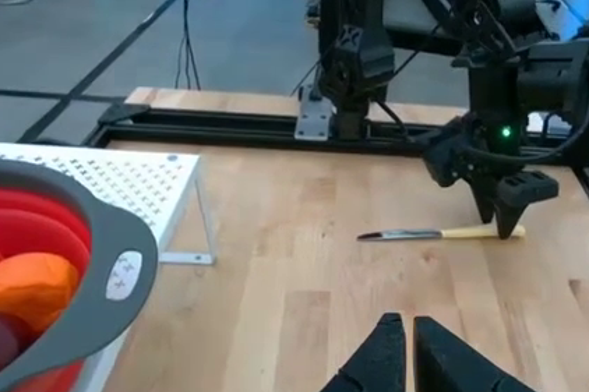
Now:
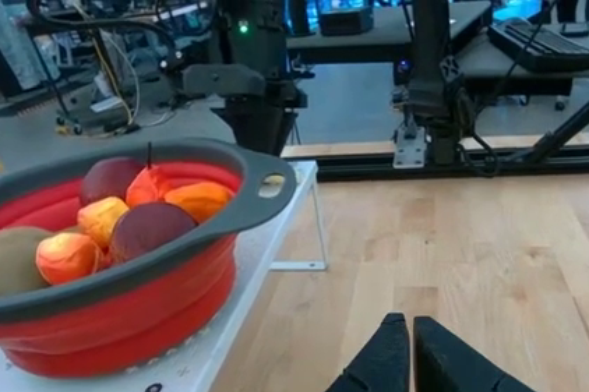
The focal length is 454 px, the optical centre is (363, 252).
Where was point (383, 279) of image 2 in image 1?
[274, 280]
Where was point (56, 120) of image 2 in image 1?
out of view
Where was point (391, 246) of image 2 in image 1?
[286, 237]
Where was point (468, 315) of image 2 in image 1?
[358, 329]
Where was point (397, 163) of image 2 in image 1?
[298, 133]
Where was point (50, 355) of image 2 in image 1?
out of view
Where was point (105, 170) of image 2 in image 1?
out of view
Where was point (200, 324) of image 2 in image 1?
out of view
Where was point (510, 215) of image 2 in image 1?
[410, 208]
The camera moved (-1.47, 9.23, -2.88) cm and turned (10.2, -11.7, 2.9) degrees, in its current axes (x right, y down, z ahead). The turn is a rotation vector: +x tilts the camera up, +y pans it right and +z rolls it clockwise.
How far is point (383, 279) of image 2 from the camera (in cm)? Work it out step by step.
Same point in image 1: (274, 280)
Lens distortion: small
Corrected for the turn = (274, 280) rotated by (-10.2, 11.7, -2.9) degrees = (370, 364)
Disparity in y = 364 - 279 = 85 px
Pixels from centre = 364 - 252 = 112 px
Depth = (focal length * move down - pixels from centre * move ahead) / disparity = (454 * 9.23 - 112 * (-2.88)) / 85 = (4190.42 - (-322.56)) / 85 = 4512.98 / 85 = 53.1 cm
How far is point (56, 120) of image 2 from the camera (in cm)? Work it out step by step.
Same point in image 1: out of view, so can't triangulate
Depth ~ 450.9 cm
